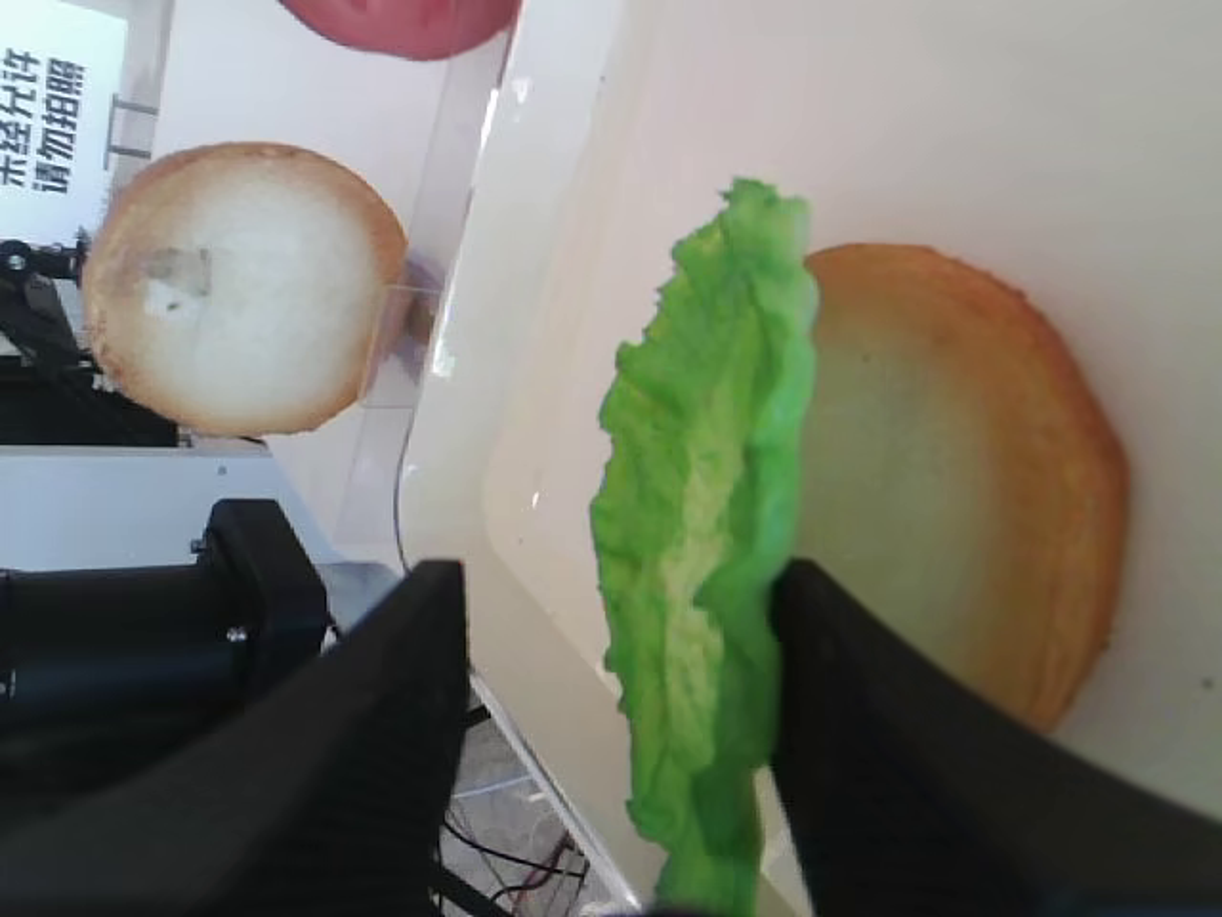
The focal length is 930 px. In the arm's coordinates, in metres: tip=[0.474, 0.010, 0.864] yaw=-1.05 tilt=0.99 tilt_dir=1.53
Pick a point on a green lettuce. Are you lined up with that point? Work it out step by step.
Green lettuce: at (694, 514)
Spot straight below the gripper: (643, 682)
Gap right in the picture: about 0.009 m
Gap up in the picture: about 0.021 m
Picture right, in the arm's axes = (cos(yaw), sin(yaw)) = (cos(-1.05), sin(-1.05)) = (0.498, -0.867)
Picture up, in the arm's axes = (-sin(yaw), cos(yaw)) = (0.867, 0.498)
Move = gap right * picture right + gap up * picture up = 0.009 * (0.498, -0.867) + 0.021 * (0.867, 0.498) = (0.023, 0.003) m
Goal = tip + move = (0.474, 0.010) + (0.023, 0.003) = (0.497, 0.013) m
Distance to move = sqrt(0.023^2 + 0.003^2) = 0.023 m
Lined up (within 0.02 m)? 0.023 >= 0.02, so no
